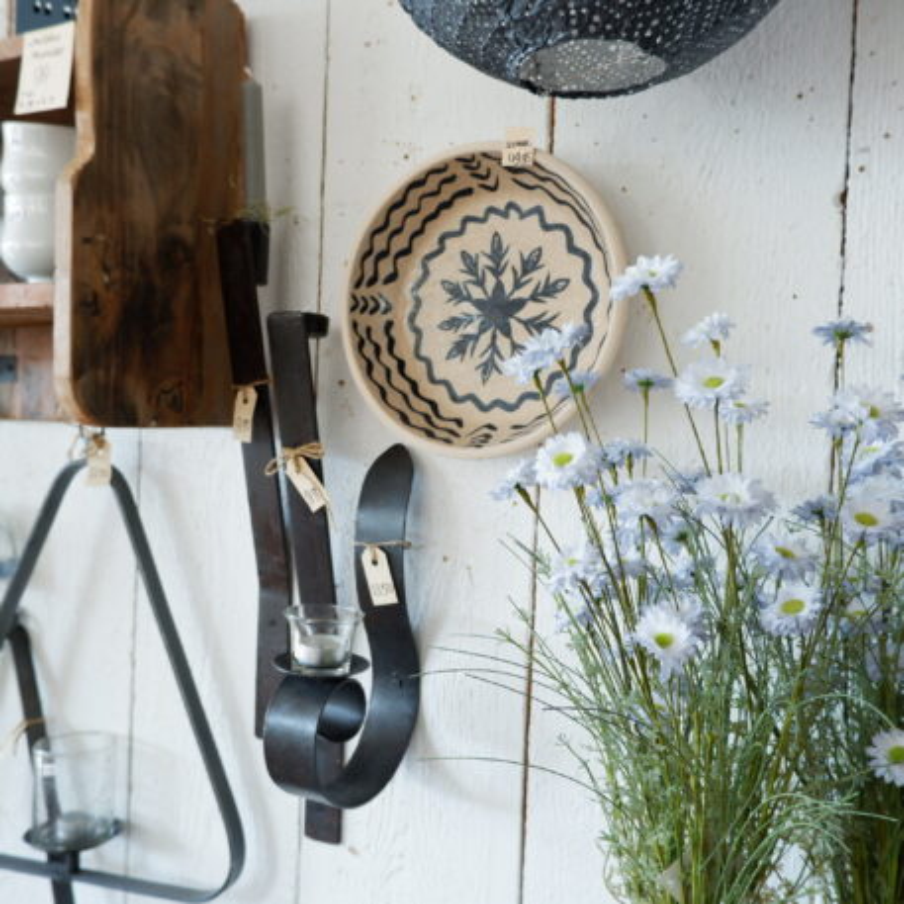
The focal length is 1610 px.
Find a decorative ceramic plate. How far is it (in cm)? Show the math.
Pixel: (479, 295)
Endpoints: (408, 434), (550, 157)
Size in pixels = sqrt((550 - 408)^2 + (434 - 157)^2) = 311 px
Physical size ≈ 24.4 cm
Depth = focal length * physical size / size in pixels = 1610 * 24.4 / 311 = 126.3 cm
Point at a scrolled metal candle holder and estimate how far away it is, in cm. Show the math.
Pixel: (343, 699)
Endpoints: (323, 802), (406, 450)
Size in pixels = sqrt((406 - 323)^2 + (802 - 450)^2) = 362 px
Physical size ≈ 28.5 cm
Depth = focal length * physical size / size in pixels = 1610 * 28.5 / 362 = 126.8 cm
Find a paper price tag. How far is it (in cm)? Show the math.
Pixel: (46, 70)
Endpoints: (34, 111), (58, 26)
Size in pixels = sqrt((58 - 34)^2 + (111 - 26)^2) = 88 px
Physical size ≈ 7.0 cm
Depth = focal length * physical size / size in pixels = 1610 * 7.0 / 88 = 128.1 cm
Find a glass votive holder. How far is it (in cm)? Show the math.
Pixel: (74, 792)
Endpoints: (62, 853), (84, 732)
Size in pixels = sqrt((84 - 62)^2 + (853 - 732)^2) = 123 px
Physical size ≈ 10.7 cm
Depth = focal length * physical size / size in pixels = 1610 * 10.7 / 123 = 140.1 cm
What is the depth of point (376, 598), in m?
1.271
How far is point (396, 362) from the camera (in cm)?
128.7
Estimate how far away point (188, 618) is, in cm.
140.3
